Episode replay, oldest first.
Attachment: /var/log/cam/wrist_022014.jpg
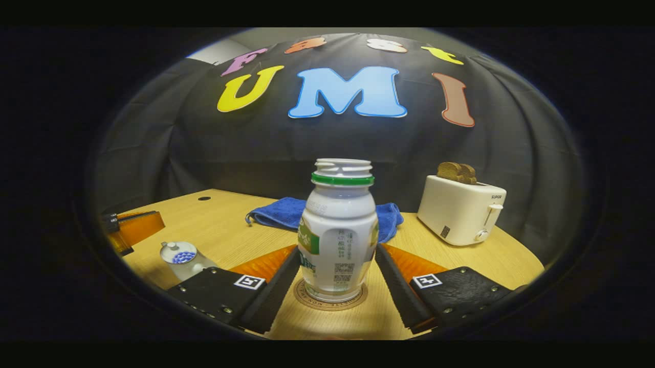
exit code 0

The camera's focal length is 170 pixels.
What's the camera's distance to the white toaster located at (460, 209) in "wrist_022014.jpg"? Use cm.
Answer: 24.3 cm
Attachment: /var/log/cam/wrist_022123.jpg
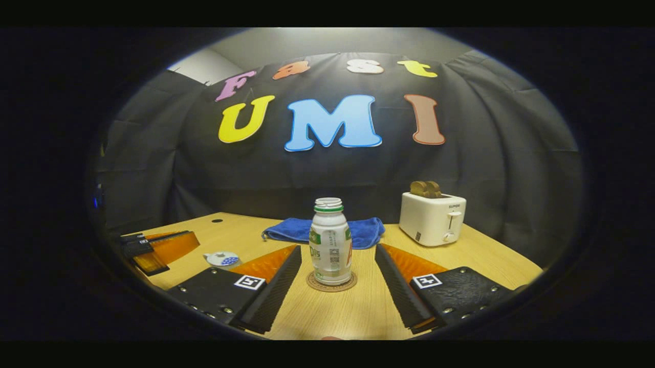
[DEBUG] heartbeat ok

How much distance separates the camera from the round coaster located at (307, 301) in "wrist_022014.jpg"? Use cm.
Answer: 15.2 cm
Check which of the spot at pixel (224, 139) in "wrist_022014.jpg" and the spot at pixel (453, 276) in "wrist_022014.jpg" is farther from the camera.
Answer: The spot at pixel (224, 139) in "wrist_022014.jpg"
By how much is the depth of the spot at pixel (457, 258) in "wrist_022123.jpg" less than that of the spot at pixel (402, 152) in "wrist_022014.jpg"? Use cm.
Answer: 17.3 cm
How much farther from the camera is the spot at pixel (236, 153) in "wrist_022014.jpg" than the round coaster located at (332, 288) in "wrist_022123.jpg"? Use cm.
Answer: 35.1 cm
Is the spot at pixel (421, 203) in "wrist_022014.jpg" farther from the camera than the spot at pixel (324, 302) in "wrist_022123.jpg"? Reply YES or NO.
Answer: YES
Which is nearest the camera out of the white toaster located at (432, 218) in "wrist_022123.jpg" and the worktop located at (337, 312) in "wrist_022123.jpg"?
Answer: The worktop
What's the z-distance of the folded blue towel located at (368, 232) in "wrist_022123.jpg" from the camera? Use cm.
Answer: 46.8 cm
